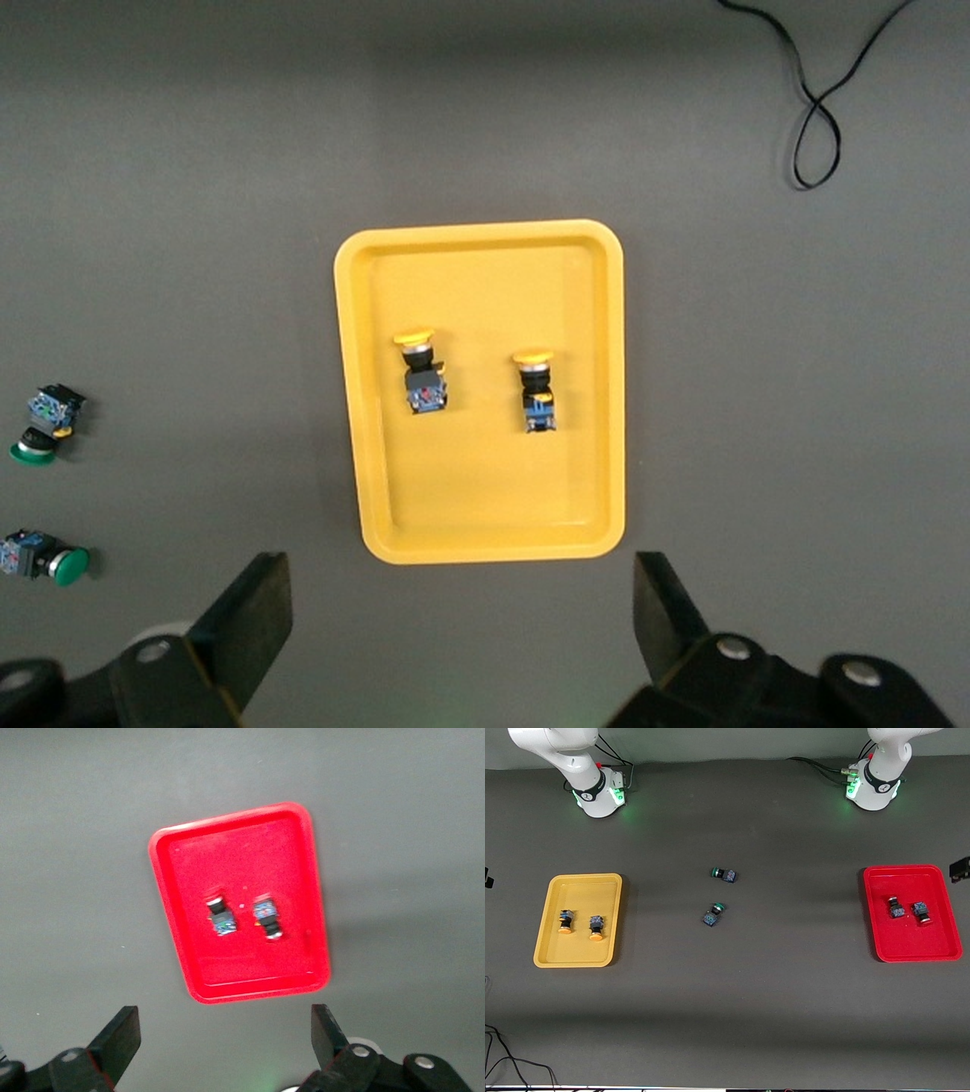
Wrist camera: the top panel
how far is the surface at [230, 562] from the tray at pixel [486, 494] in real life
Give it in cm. About 29.2 cm.
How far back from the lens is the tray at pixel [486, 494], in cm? About 61.4 cm.
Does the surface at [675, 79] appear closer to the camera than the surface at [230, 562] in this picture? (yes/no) Yes.
